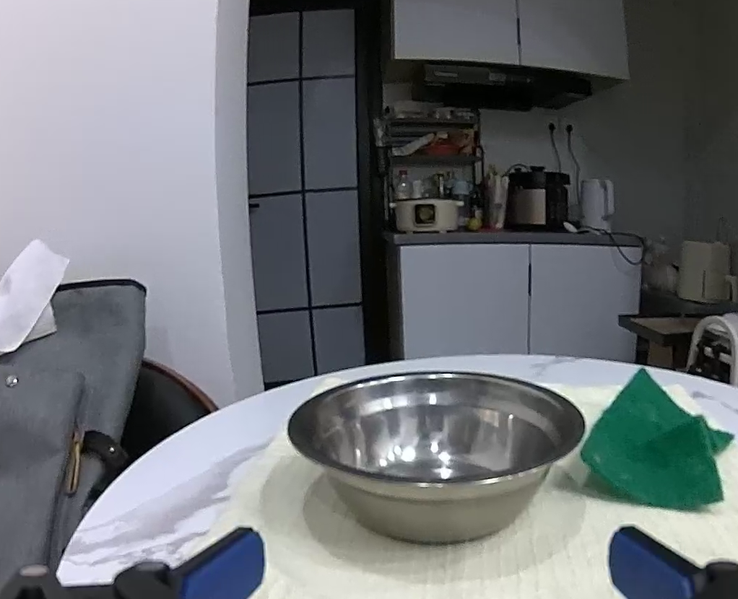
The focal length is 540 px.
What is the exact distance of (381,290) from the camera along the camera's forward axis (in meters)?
2.415

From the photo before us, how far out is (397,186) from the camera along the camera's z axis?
7.270 feet

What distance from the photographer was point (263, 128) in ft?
7.455

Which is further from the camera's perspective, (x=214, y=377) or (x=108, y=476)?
(x=214, y=377)

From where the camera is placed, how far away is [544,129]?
7.444ft

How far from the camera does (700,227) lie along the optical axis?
88.05 inches

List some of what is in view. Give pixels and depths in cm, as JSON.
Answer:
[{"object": "bowl", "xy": [437, 452], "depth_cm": 30.7}]

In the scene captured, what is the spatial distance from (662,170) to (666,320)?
1.220 meters

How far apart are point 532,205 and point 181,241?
1.751m

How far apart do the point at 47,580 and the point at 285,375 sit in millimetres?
2418

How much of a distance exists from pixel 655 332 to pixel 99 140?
4.515ft

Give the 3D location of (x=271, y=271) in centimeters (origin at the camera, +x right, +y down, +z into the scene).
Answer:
(-43.6, -13.2, 237.2)

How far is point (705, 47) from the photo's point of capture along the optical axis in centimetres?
206.3

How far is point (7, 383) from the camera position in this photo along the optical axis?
45.5cm

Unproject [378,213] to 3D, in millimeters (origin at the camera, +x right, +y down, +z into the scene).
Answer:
(34, -382, 2350)

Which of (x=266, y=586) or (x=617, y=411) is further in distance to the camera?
(x=617, y=411)

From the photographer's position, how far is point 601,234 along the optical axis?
1.901 metres

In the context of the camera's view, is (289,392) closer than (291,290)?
Yes
